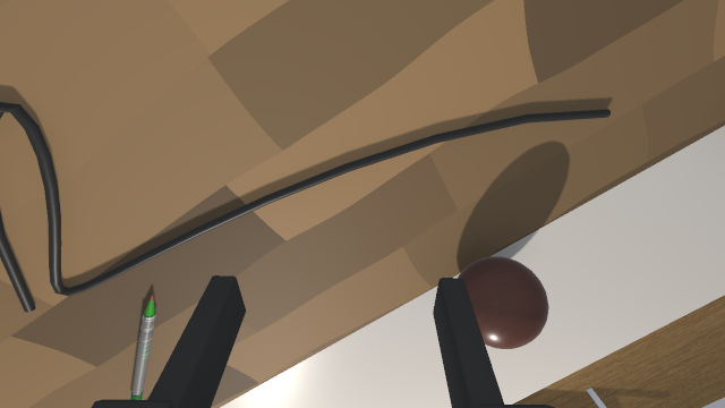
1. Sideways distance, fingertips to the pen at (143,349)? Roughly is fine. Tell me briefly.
15 centimetres to the left, roughly.
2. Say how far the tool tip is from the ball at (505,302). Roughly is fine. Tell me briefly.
Roughly 14 centimetres.
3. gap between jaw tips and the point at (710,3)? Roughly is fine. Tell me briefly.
Looks like 26 centimetres.
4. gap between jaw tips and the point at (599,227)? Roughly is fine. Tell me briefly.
Around 26 centimetres to the point at (599,227).
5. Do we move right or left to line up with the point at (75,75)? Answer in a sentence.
That's left.
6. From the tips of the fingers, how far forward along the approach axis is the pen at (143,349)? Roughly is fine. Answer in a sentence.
I'd say 5 centimetres.
